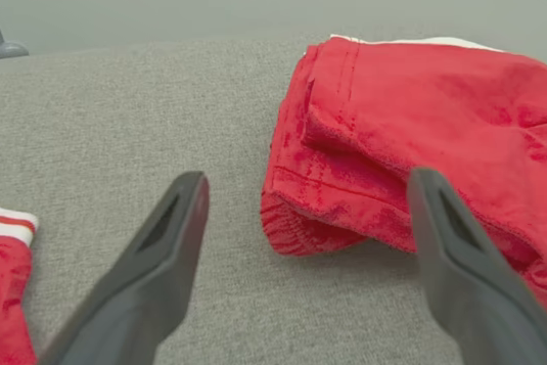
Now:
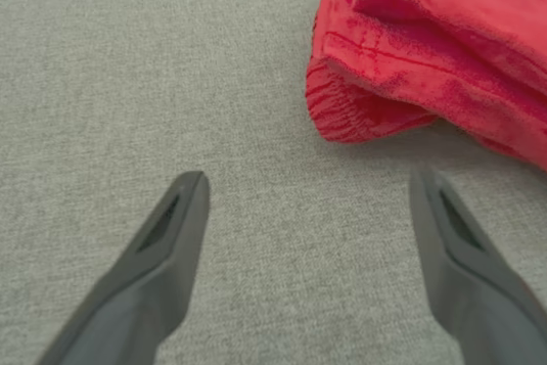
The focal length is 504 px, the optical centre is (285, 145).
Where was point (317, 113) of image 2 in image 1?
[270, 231]
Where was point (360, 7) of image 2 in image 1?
[307, 142]
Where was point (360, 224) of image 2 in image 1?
[306, 336]
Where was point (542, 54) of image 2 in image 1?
[461, 191]
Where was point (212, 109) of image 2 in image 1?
hidden
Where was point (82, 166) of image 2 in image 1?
[51, 273]
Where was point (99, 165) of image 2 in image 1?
[68, 272]
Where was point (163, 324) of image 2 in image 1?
on the gripper
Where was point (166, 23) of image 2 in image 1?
[139, 124]
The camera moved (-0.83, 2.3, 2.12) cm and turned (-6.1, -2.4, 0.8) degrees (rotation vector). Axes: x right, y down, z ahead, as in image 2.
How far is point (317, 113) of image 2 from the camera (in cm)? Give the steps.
Same point in image 1: (270, 231)
Lens distortion: small
Without the rotation = (270, 231) rotated by (6.1, 2.4, -0.8) degrees = (292, 177)
Shift in y = 177 - 113 = 64 px
Pixels from centre = 177 - 145 = 32 px
Depth = (focal length * move down - pixels from centre * move ahead) / shift = (504 * 2.3 - 32 * 2.12) / 64 = (1159.2 - 67.84) / 64 = 1091.36 / 64 = 17.1 cm
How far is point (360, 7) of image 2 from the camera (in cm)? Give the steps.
Same point in image 1: (307, 142)
Lens distortion: small
Without the rotation = (307, 142) rotated by (6.1, 2.4, -0.8) degrees = (328, 88)
Shift in y = 88 - 7 = 81 px
Pixels from centre = 88 - 145 = -57 px
Depth = (focal length * move down - pixels from centre * move ahead) / shift = (504 * 2.3 - (-57) * 2.12) / 81 = (1159.2 - (-120.84)) / 81 = 1280.04 / 81 = 15.8 cm
